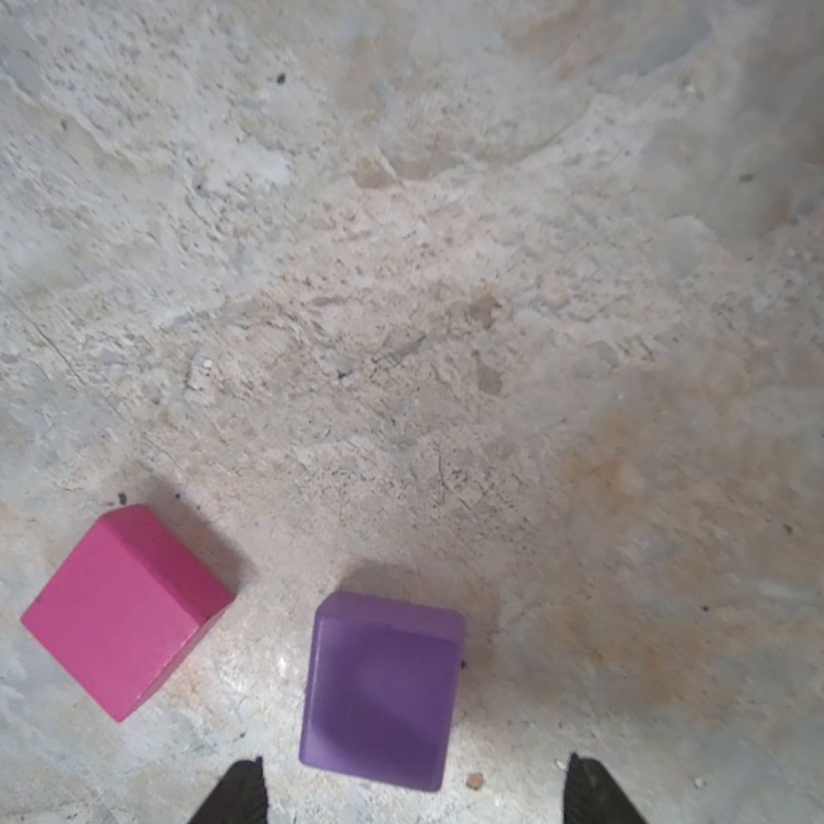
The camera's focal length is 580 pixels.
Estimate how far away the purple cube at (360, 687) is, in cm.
11.2
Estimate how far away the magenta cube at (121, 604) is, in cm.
11.6
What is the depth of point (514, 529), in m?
0.123
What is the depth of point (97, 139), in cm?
12.8
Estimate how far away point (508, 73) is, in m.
0.116
